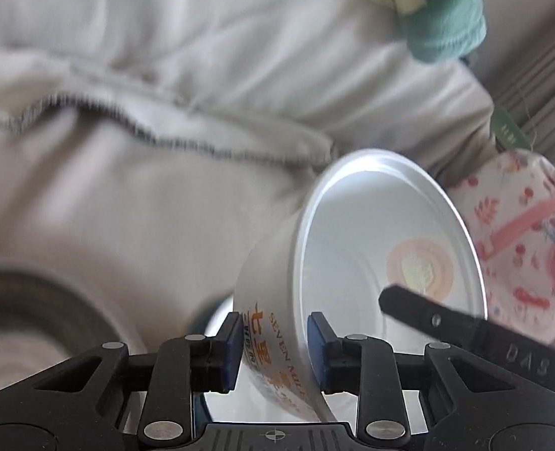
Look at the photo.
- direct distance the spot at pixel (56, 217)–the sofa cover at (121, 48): 0.227 m.
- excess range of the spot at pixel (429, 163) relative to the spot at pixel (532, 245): 0.152 m.
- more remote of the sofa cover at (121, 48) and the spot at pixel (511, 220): The spot at pixel (511, 220).
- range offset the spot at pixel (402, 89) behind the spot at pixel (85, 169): 0.264 m.
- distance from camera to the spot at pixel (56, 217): 0.285 m.
